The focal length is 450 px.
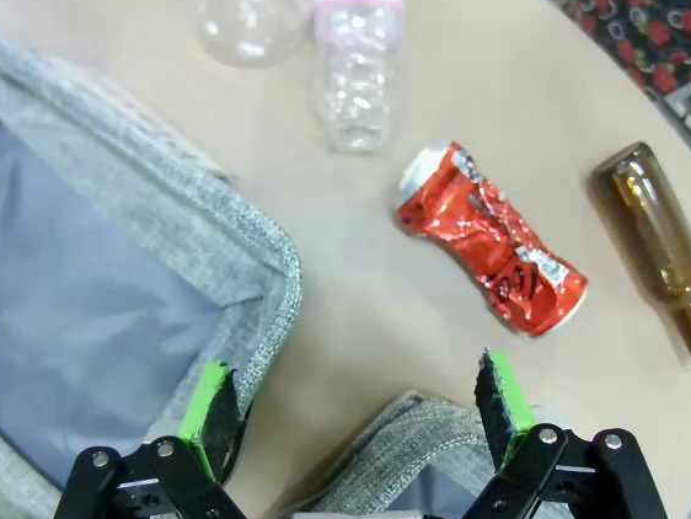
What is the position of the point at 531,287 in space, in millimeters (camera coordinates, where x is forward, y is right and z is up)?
(243, 107, -16)

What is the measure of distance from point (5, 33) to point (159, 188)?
212 millimetres

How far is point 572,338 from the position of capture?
11.22 inches

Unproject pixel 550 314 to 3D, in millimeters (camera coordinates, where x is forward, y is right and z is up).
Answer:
(240, 119, -31)

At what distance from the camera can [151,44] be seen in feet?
0.859

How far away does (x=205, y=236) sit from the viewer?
0.239 metres

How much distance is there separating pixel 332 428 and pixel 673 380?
0.948 feet

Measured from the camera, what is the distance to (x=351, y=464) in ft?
0.780

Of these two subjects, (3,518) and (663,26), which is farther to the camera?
(663,26)

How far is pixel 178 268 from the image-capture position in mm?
243

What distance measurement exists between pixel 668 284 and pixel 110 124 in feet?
1.177

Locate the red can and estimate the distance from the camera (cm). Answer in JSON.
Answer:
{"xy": [489, 236], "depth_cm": 24.5}

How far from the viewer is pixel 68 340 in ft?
0.757

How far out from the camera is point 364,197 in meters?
0.272

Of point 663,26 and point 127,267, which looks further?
point 663,26

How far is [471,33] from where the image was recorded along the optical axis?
0.297 metres

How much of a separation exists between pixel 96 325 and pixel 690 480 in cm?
50.8

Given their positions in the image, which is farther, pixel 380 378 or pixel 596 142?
pixel 596 142
